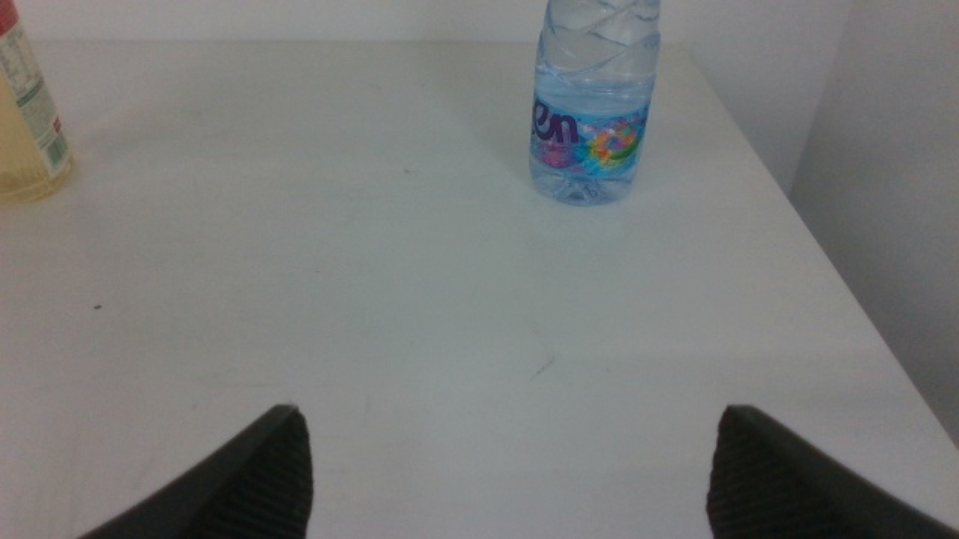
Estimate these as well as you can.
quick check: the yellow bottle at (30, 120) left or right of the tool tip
left
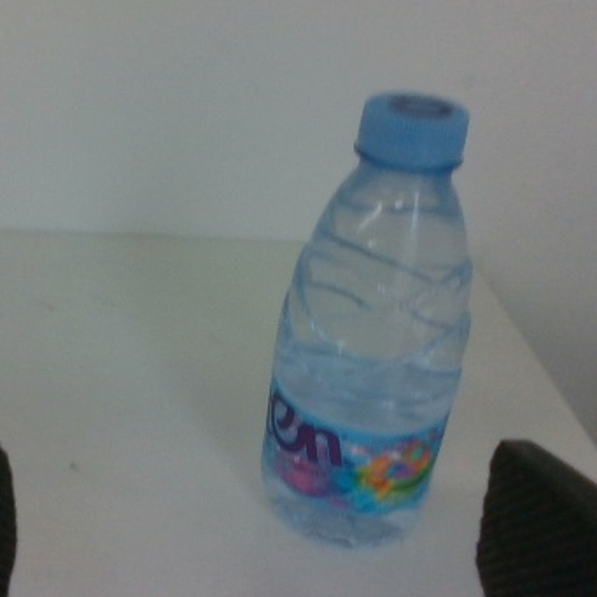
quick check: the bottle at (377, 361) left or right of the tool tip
right
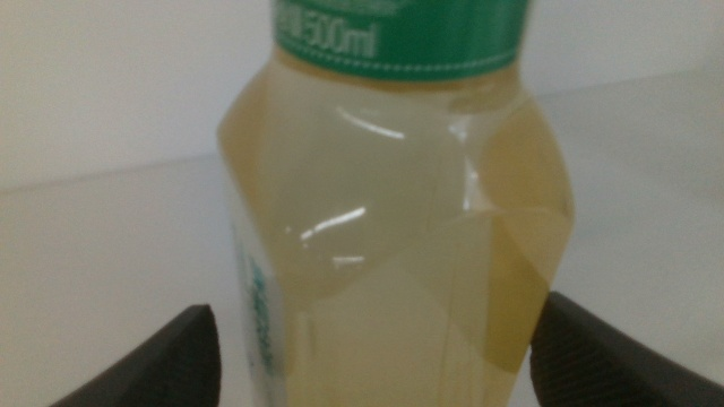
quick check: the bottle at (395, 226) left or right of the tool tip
right
